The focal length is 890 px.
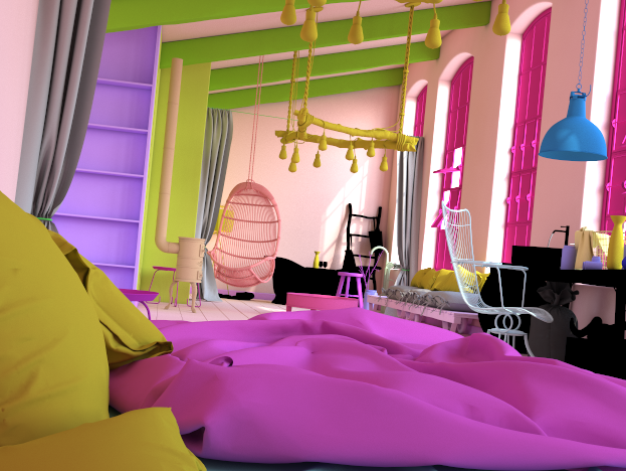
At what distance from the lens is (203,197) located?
1277cm

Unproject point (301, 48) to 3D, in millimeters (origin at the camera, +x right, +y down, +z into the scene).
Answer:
(-134, -2248, 10815)

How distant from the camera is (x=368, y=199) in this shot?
15.2 meters

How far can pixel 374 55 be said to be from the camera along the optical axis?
1298 cm

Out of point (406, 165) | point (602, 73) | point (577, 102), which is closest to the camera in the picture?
point (577, 102)

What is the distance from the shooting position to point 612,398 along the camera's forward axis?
2.09m

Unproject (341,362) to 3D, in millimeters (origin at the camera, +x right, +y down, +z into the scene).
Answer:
(75, 338, 2362)

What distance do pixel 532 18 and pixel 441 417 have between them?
915 cm

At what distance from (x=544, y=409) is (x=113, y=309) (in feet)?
3.73

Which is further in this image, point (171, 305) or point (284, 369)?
point (171, 305)

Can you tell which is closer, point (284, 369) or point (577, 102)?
point (284, 369)

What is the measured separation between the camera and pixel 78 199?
932 centimetres

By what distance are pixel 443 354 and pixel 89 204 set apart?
288 inches

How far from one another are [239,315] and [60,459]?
886 cm

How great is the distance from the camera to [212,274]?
12.8m

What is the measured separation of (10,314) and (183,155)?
1001cm

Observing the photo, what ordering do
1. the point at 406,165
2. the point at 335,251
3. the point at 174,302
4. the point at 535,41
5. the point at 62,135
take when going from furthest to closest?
the point at 335,251, the point at 406,165, the point at 174,302, the point at 535,41, the point at 62,135

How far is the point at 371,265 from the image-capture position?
49.8ft

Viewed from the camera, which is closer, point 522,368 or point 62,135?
point 522,368

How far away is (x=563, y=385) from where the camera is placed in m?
2.11

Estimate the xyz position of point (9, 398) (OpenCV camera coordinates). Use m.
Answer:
(-0.52, 0.28, 1.53)

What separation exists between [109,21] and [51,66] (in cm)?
396

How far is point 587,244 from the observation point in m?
7.03
